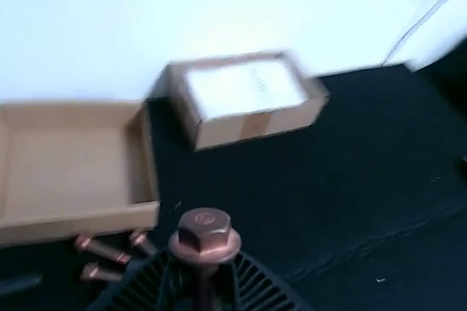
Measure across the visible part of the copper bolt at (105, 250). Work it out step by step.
True size ~ 5.4 cm
Endpoints: (75, 240), (130, 258)
Apparent size = sqrt((130 - 75)**2 + (258 - 240)**2) = 58 px
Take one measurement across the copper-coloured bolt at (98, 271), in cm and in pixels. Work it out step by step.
True size ~ 3.0 cm
Endpoints: (82, 271), (117, 272)
Apparent size = sqrt((117 - 82)**2 + (272 - 271)**2) = 35 px
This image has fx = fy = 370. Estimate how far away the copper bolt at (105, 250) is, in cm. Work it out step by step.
Depth = focal length * true size / apparent size = 370 * 5.4 / 58 = 34.4 cm
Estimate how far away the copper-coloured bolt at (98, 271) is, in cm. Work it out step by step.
Depth = focal length * true size / apparent size = 370 * 3.0 / 35 = 31.7 cm
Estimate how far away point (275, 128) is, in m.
0.493
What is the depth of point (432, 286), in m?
0.417
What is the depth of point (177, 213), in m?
0.396
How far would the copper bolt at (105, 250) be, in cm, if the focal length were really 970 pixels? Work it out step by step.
Depth = focal length * true size / apparent size = 970 * 5.4 / 58 = 90.3 cm
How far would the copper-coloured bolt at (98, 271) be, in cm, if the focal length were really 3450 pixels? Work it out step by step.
Depth = focal length * true size / apparent size = 3450 * 3.0 / 35 = 295.7 cm
